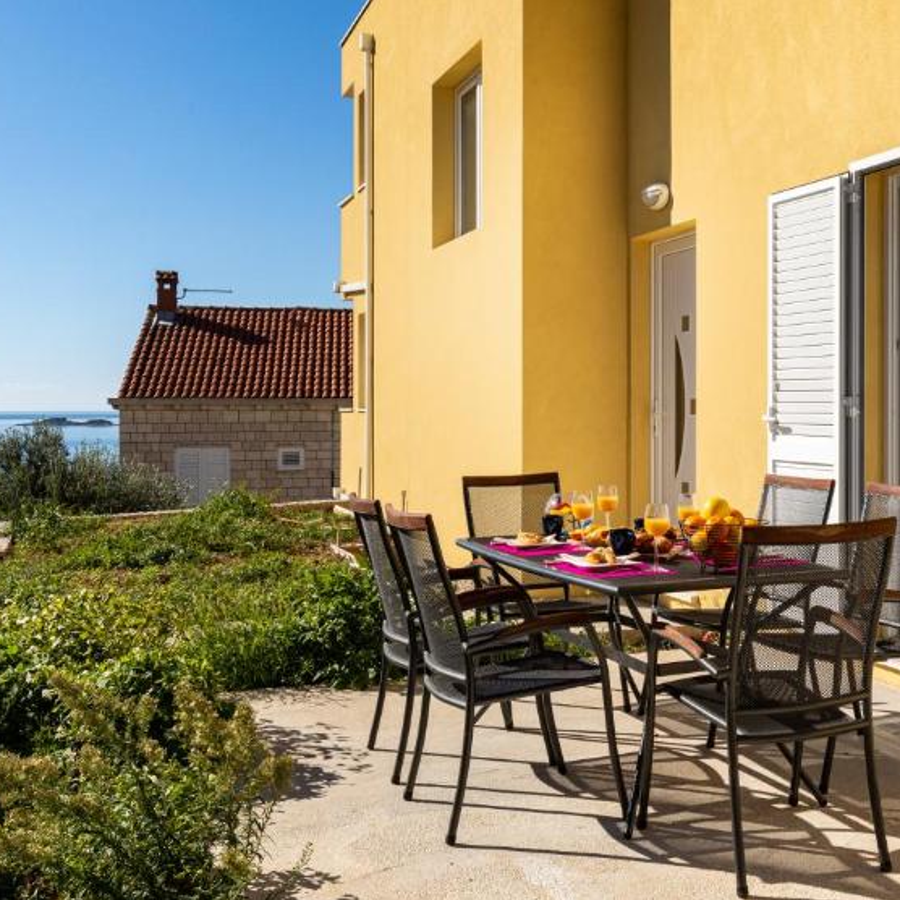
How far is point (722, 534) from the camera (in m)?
3.979
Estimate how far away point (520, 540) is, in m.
4.707
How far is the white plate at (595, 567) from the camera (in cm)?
412.9
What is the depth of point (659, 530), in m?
4.129
